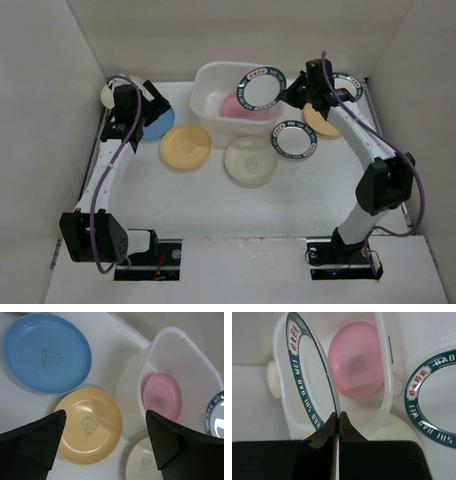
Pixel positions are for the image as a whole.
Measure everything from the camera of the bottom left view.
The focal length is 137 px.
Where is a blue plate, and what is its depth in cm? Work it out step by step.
Position in the image: (47, 352)
Edges: (20, 380), (74, 326)
Apparent span = sqrt((74 - 20)^2 + (380 - 326)^2) = 76 px
Real span ≈ 19.3 cm
Distance = focal length * real span / apparent span = 137 * 19.3 / 76 = 34.8 cm
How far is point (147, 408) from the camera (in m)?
0.479
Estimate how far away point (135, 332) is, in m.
0.486
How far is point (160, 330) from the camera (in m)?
0.473
